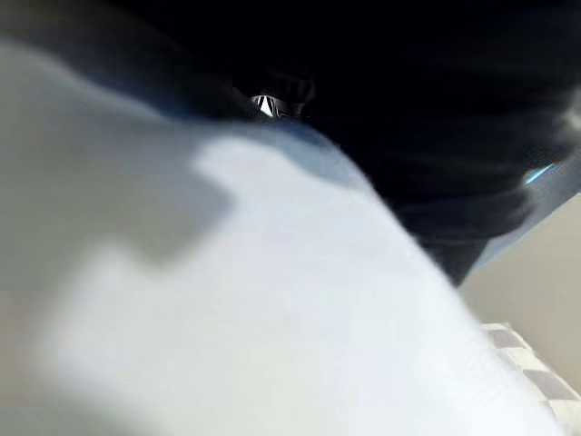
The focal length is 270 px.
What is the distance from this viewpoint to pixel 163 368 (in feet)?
0.180

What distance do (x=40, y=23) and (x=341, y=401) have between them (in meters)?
0.145

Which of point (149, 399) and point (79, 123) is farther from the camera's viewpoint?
point (79, 123)

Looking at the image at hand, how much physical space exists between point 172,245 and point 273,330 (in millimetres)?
32

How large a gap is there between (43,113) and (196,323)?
72 mm

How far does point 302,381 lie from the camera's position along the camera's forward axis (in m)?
0.062

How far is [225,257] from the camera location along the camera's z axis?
7.1cm

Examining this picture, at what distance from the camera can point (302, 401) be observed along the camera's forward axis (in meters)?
0.060

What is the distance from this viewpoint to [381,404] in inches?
2.70

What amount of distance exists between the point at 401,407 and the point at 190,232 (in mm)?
67

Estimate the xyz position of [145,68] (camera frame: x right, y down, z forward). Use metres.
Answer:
(-0.056, -0.058, 0.100)

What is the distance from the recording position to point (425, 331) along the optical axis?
0.077 m

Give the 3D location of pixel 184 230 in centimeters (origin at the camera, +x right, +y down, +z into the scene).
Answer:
(-2.9, 0.1, 7.1)

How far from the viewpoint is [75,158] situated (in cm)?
7.2

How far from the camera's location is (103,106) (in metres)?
0.082

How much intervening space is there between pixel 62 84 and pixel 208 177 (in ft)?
0.165

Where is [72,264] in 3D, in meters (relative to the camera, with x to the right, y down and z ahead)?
(-0.048, 0.008, 0.059)

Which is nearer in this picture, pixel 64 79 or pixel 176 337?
pixel 176 337

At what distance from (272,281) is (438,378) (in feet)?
0.164

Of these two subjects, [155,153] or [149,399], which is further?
[155,153]

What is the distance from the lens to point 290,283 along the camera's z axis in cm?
7.3
